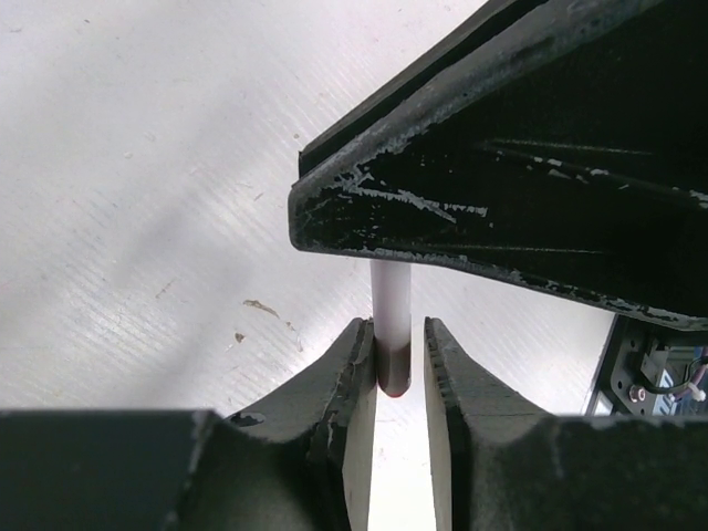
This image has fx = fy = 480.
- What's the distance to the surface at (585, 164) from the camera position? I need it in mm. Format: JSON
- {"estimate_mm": 76}
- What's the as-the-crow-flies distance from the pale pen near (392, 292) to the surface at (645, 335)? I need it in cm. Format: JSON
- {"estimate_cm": 36.3}
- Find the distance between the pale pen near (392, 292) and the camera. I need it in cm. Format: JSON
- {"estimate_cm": 11.0}
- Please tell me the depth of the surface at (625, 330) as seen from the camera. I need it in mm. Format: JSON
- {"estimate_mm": 364}
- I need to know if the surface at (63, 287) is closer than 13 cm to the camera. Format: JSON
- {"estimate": false}
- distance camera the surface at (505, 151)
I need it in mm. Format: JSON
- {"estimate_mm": 78}
